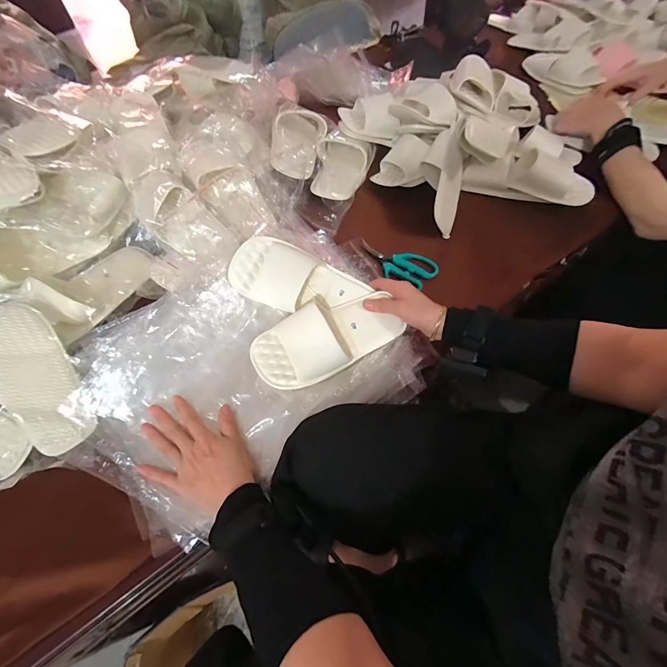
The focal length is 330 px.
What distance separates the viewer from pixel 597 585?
0.225 metres

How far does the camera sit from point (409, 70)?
0.834 metres

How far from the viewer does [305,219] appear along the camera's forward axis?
0.638 meters

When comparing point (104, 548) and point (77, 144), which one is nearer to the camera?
point (104, 548)

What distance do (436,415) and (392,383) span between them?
0.071 metres

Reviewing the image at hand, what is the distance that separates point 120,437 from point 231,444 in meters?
0.152

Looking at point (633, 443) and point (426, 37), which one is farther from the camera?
point (426, 37)

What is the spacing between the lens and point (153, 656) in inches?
28.40

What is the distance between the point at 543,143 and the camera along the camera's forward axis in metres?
0.683

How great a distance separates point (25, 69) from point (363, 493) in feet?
8.128

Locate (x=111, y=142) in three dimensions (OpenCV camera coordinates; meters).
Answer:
(-0.376, -0.323, 0.556)

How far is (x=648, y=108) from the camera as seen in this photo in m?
0.833

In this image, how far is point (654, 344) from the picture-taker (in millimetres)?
337

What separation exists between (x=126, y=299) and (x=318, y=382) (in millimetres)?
366

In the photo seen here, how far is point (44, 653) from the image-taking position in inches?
13.58

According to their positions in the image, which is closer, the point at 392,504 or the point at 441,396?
the point at 392,504

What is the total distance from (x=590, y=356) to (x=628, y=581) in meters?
0.238

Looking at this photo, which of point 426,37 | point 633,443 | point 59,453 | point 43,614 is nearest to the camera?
point 633,443

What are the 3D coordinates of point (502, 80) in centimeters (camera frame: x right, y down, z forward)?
(43.4, -65.1, 84.5)

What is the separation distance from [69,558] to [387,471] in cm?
37.5

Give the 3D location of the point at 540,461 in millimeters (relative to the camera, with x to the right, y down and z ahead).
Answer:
(233, 144, 369)

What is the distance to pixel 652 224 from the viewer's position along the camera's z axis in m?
0.631

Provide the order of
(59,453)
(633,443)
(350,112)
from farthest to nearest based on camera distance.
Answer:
(350,112), (59,453), (633,443)
